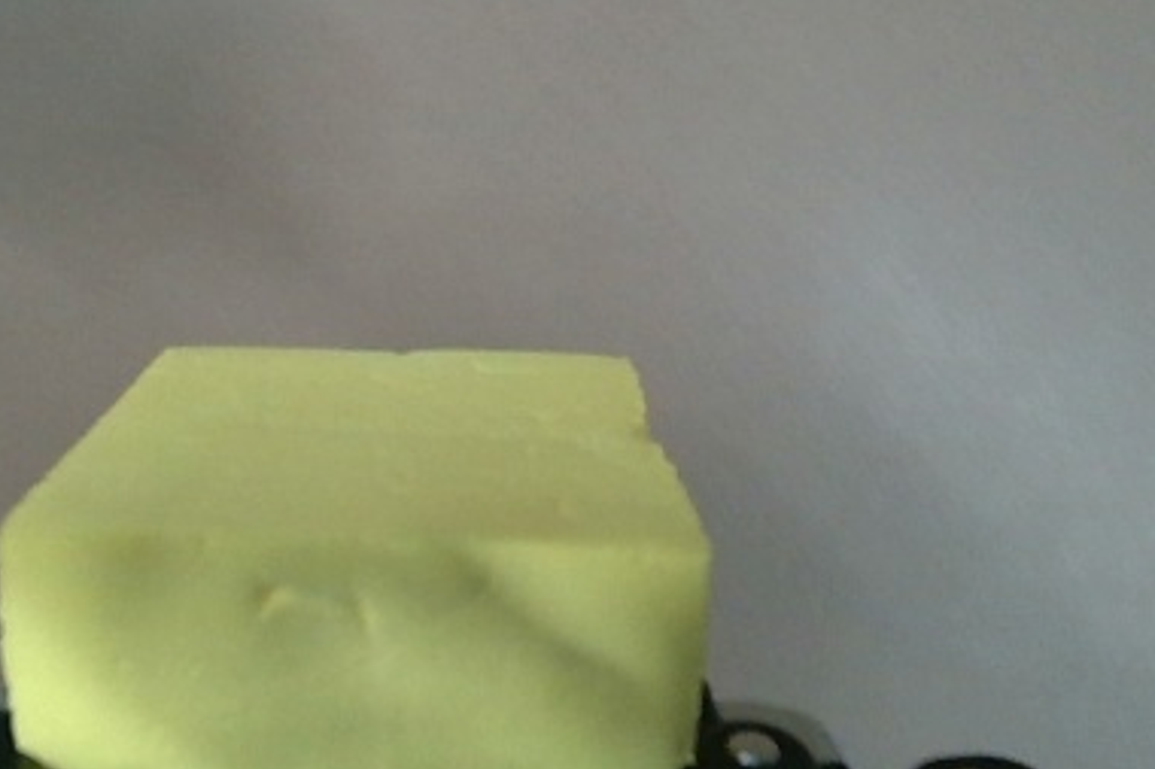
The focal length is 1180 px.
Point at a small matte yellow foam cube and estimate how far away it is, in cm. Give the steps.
Location: (357, 612)
Opposite edges: (4, 644), (703, 644)
Size in the image = 703 − 4 = 699 px
Physical size ≈ 6.2 cm
Distance = focal length × physical size ÷ size in the image = 1180 × 6.2 ÷ 699 = 10.5 cm
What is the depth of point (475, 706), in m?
0.102
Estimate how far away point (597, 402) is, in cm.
14.0
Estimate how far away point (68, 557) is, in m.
0.100
